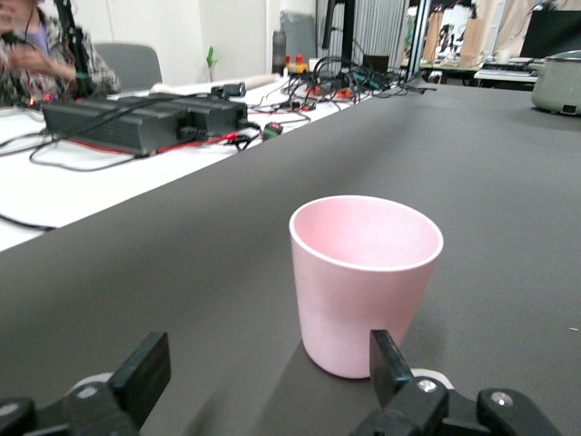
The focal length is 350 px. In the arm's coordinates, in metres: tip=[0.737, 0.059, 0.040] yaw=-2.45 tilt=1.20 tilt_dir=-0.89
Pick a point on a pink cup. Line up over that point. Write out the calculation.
Pink cup: pixel (366, 252)
Going straight down, the gripper lands at: (272, 404)
Gap right in the image ≈ 0.054 m
Gap up in the image ≈ 0.063 m
Image right, in the arm's axes = (cos(yaw), sin(yaw)) = (cos(-2.45), sin(-2.45)) = (-0.770, -0.638)
Image up, in the arm's axes = (-sin(yaw), cos(yaw)) = (0.638, -0.770)
Move = gap right * image right + gap up * image up = 0.054 * (-0.770, -0.638) + 0.063 * (0.638, -0.770) = (-0.001, -0.083) m
New position = tip + move = (0.737, 0.059) + (-0.001, -0.083) = (0.736, -0.024) m
Distance to move = sqrt((-0.001)^2 + (-0.083)^2) = 0.083 m
Already lined up (within 0.02 m)? 0.083 >= 0.02, so no
